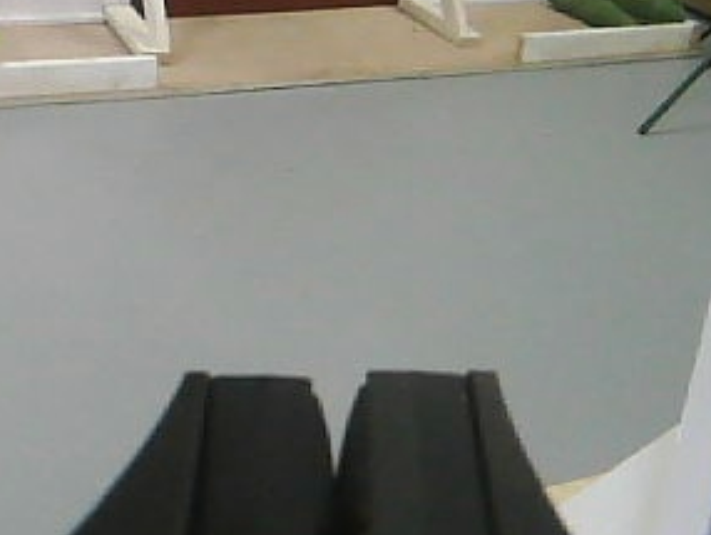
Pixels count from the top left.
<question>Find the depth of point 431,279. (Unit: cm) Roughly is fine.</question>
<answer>228 cm</answer>
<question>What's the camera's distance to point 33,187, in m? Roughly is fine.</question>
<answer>2.49 m</answer>
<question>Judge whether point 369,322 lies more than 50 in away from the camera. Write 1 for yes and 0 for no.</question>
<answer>1</answer>
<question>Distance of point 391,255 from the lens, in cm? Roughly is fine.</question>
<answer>235 cm</answer>
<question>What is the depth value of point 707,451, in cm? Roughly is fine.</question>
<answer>86 cm</answer>
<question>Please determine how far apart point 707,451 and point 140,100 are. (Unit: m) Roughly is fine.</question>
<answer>2.27 m</answer>
